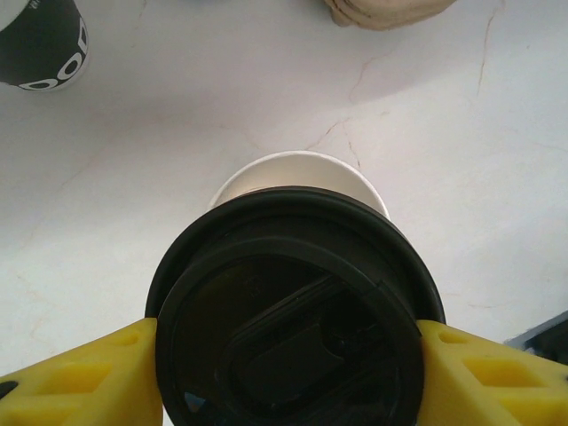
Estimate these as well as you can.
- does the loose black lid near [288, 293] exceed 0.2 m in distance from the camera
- No.
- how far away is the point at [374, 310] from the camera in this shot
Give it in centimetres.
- 7.8 cm.
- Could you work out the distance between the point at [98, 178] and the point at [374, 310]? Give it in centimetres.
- 21.8 cm.
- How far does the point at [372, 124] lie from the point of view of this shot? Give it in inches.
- 10.7 in.
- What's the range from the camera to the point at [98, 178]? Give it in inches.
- 9.2 in.
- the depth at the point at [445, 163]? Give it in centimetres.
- 28.6 cm.
